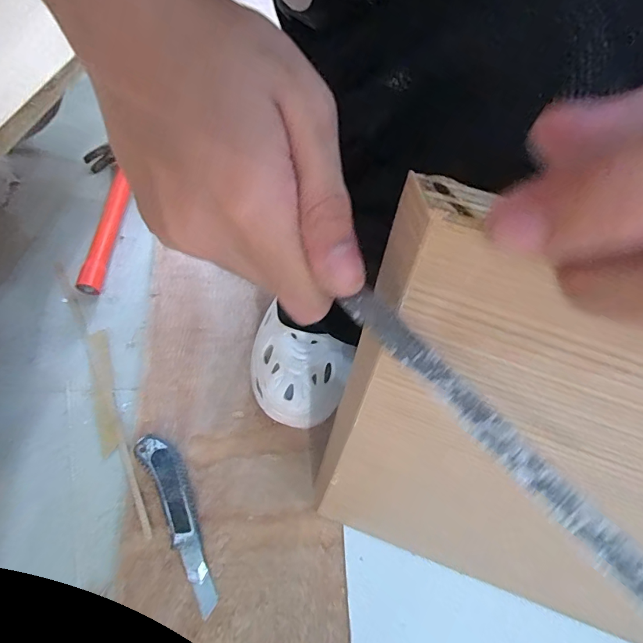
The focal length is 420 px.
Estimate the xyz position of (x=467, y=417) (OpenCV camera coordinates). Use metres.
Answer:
(0.042, 0.028, 0.120)

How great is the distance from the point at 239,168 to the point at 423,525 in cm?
41.4

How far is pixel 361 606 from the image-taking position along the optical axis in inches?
15.48

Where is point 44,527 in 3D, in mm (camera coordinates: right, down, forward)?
(-287, 213, 432)

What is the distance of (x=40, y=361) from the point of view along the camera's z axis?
0.517 meters

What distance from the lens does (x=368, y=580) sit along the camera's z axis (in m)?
0.403

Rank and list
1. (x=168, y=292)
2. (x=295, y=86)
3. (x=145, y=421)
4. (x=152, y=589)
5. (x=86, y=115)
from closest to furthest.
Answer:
1. (x=295, y=86)
2. (x=152, y=589)
3. (x=145, y=421)
4. (x=168, y=292)
5. (x=86, y=115)

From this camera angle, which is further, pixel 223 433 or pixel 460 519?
pixel 223 433

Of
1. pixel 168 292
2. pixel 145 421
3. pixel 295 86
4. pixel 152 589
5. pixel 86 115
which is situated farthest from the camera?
pixel 86 115

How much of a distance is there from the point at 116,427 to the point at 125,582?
15.6 centimetres

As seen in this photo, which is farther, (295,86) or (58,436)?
(58,436)

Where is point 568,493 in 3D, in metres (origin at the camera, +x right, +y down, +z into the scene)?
(0.064, 0.045, 0.108)

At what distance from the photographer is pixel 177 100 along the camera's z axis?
128mm

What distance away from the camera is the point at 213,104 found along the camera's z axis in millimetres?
124

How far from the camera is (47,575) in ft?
1.351

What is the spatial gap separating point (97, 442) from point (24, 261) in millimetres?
288

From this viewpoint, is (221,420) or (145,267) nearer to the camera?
(221,420)

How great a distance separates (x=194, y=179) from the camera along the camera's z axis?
0.127 m

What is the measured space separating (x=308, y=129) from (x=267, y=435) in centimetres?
38.8

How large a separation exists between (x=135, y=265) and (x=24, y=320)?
5.96 inches

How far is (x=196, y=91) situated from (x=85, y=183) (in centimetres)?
63.7

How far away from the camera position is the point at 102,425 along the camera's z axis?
1.570ft

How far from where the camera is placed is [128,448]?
45.3cm
